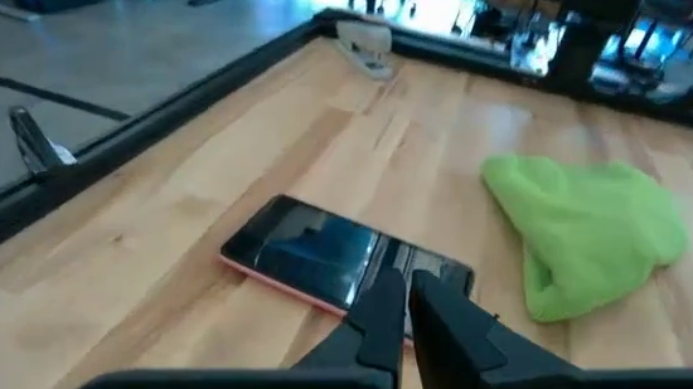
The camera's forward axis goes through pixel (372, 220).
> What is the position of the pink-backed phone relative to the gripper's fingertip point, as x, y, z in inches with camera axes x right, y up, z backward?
-2.1, -0.9, -5.1
